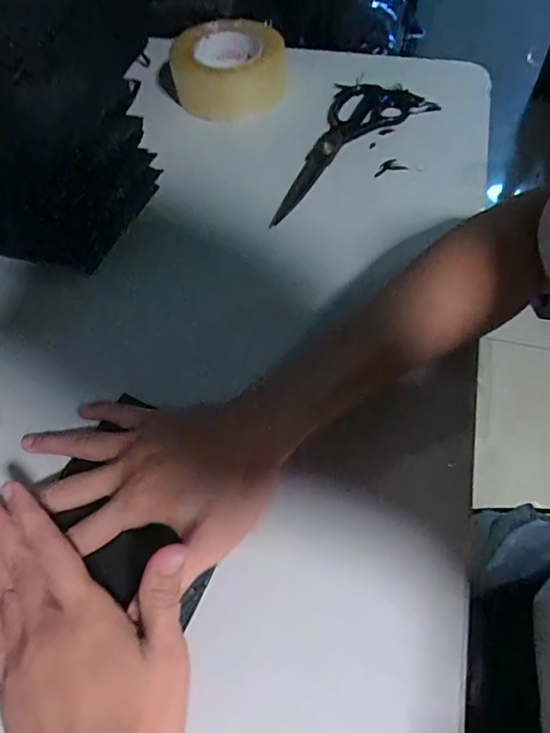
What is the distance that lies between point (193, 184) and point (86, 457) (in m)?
0.423

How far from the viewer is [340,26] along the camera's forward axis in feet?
2.523

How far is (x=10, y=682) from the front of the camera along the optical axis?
256mm

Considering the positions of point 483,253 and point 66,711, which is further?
point 483,253

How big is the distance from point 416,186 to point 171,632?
46.8cm

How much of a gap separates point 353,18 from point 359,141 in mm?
347

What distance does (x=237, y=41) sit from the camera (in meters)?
0.594

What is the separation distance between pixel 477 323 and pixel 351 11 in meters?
0.633

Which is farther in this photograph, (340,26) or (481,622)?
(340,26)

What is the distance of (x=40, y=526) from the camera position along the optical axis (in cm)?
28.1

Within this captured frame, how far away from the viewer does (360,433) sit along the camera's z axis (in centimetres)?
35.3

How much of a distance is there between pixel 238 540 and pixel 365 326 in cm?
17.3

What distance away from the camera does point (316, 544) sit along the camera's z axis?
301mm

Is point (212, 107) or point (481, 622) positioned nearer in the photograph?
point (481, 622)

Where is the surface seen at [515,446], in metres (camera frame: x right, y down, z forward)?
(0.518, 0.172, 1.094)

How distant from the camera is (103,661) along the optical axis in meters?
0.248

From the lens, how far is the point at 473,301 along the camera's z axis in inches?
13.06

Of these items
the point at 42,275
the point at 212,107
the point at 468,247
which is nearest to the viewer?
the point at 468,247

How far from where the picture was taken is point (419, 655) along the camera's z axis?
0.898 feet

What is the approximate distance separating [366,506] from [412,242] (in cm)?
25.0

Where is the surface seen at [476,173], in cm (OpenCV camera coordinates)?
(23.7, -22.8, 60.0)

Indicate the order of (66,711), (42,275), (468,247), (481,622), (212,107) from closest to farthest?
(66,711) → (468,247) → (481,622) → (42,275) → (212,107)

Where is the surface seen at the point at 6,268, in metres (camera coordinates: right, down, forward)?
(-0.245, -0.089, 0.466)
